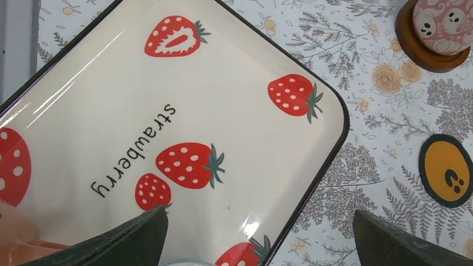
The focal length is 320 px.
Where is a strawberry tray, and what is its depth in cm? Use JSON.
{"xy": [58, 108], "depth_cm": 28.8}
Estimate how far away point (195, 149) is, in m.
0.314
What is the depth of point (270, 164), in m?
0.330
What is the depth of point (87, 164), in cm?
28.6
